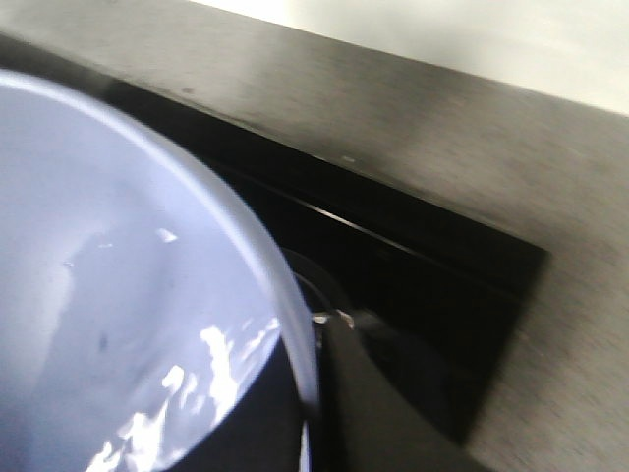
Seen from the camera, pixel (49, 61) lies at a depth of 54 cm.
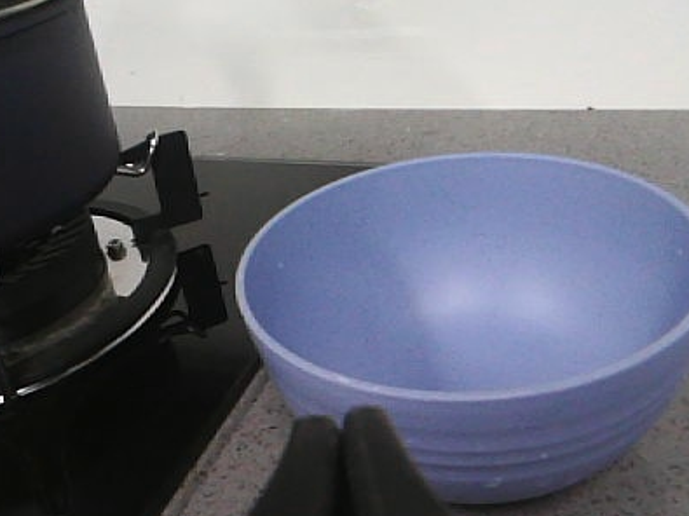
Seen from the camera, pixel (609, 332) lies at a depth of 30 cm.
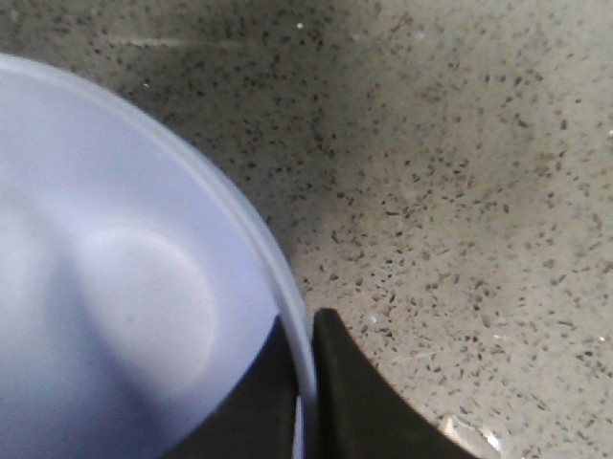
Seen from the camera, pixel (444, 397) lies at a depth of 16 cm.
